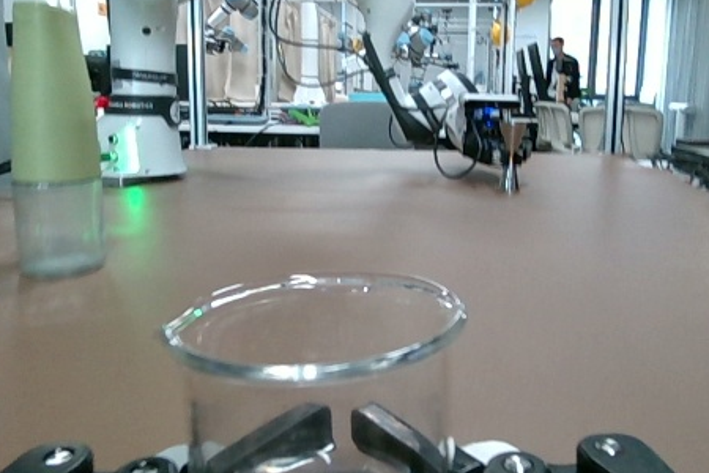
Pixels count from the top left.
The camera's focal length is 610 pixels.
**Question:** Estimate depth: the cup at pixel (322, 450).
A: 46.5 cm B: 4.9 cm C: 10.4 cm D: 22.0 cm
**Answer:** C: 10.4 cm

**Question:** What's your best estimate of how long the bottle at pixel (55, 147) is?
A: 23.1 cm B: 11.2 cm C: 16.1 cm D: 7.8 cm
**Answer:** A: 23.1 cm

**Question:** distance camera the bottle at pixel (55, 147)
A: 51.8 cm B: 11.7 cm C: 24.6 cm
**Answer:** A: 51.8 cm

